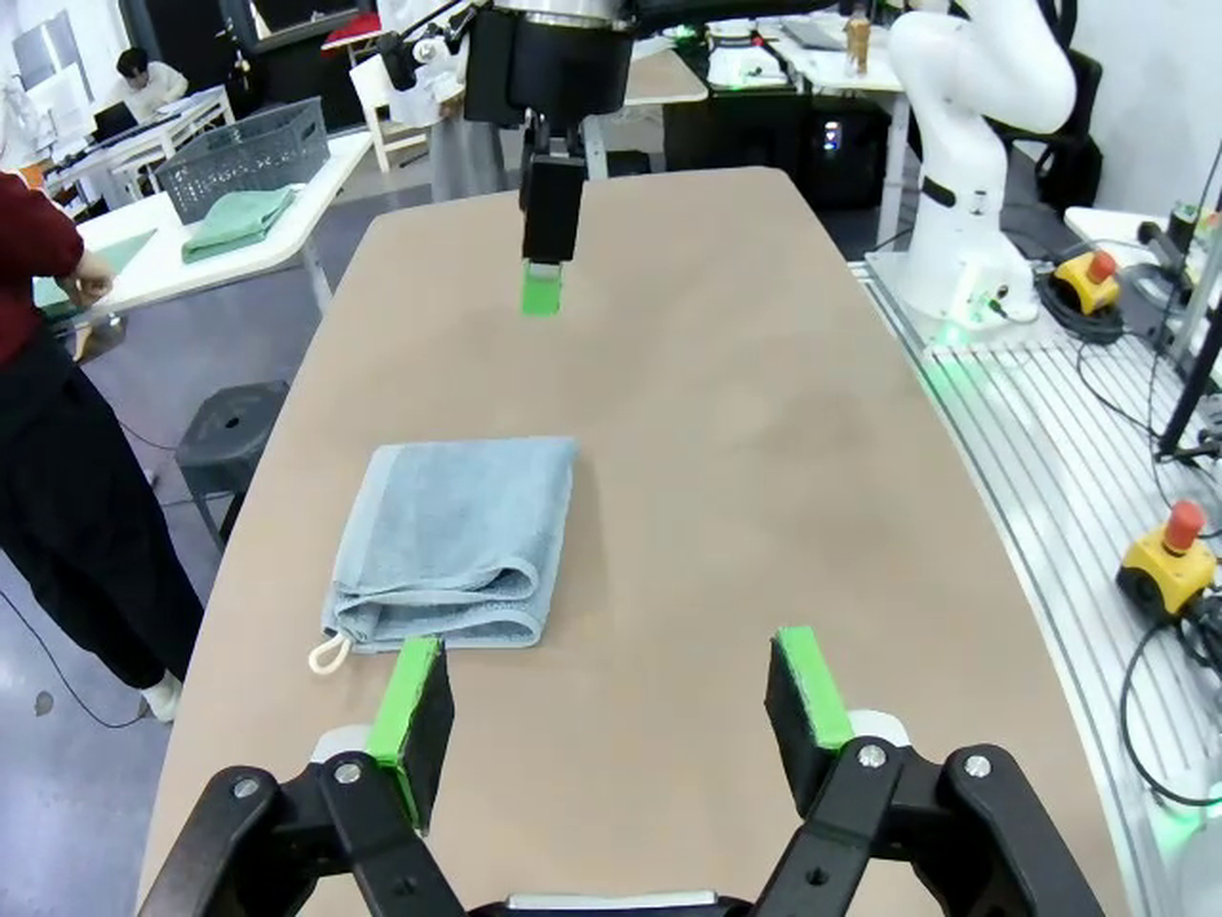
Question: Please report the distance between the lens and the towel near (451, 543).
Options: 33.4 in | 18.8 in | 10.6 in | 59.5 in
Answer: 18.8 in

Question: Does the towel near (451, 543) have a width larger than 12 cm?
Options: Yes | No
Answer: Yes

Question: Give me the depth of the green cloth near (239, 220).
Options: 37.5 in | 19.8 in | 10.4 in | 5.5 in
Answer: 37.5 in

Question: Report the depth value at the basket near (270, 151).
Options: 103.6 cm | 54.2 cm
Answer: 103.6 cm

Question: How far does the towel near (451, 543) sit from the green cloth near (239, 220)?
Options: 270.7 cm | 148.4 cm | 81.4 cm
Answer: 81.4 cm

